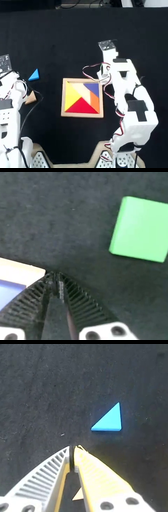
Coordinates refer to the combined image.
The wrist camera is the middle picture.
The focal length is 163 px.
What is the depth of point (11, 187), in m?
0.104
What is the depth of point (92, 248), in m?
0.116
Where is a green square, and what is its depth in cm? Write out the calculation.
Pixel: (143, 230)
Opposite edges: (140, 258), (152, 200)
Size in the image = sqrt((152 - 140)^2 + (258 - 200)^2) = 59 px
Actual size ≈ 3.6 cm
Depth = focal length * actual size / size in the image = 163 * 3.6 / 59 = 9.9 cm
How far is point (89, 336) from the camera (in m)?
0.076
